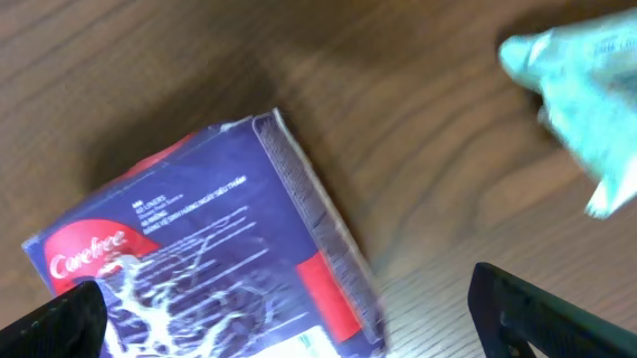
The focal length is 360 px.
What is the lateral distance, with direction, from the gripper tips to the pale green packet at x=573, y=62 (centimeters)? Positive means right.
12.6
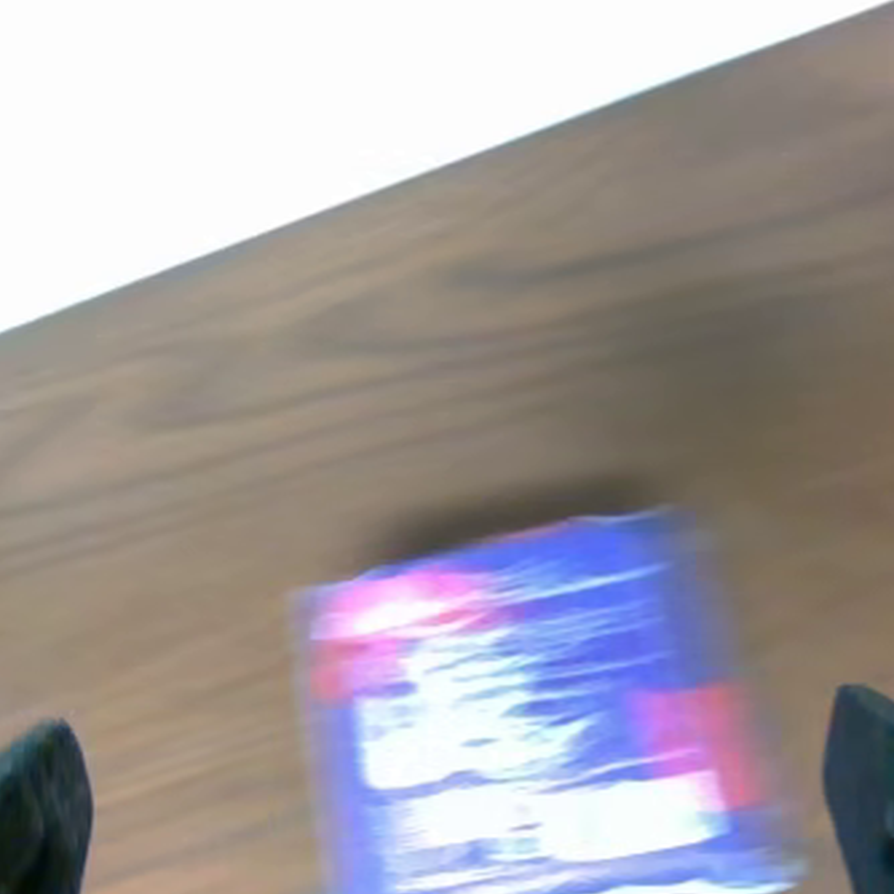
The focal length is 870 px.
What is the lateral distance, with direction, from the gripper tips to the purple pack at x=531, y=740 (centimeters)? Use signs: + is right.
3.1
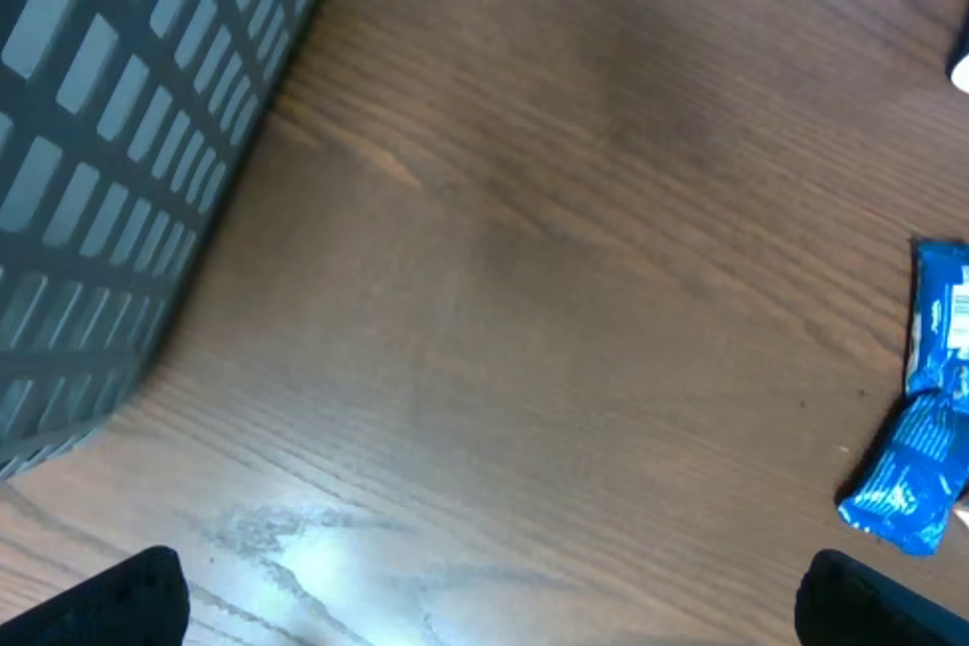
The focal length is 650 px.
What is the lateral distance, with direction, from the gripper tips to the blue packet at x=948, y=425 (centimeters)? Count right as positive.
26.5
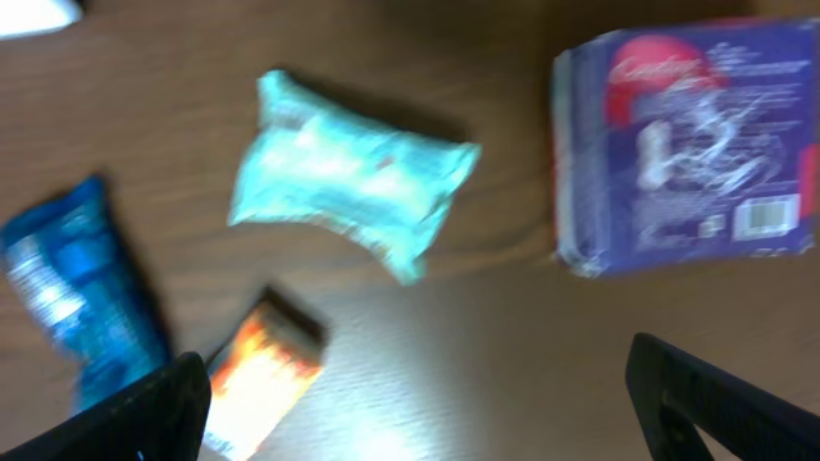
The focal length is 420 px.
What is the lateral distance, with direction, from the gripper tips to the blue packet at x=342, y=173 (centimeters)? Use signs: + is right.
-3.5
